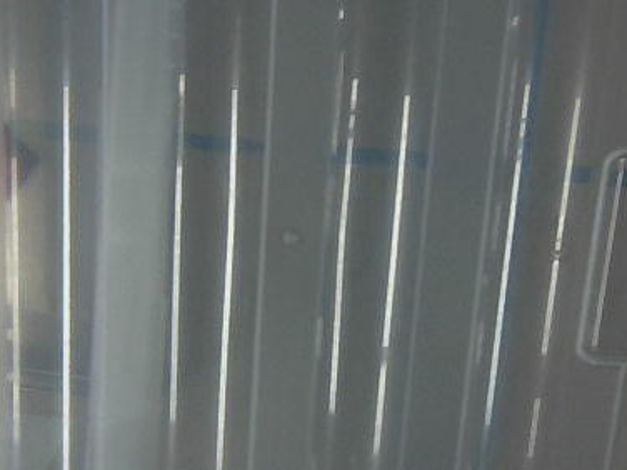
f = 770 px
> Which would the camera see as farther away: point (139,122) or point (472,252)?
Point (472,252)
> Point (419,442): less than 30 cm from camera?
No
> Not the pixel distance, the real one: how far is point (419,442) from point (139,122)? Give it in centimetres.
30.2 cm
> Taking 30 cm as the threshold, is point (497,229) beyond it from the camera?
Yes
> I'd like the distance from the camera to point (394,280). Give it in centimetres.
48.4 cm
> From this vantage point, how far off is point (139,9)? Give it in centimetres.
29.2 cm
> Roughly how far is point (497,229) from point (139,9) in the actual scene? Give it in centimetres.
26.6 cm
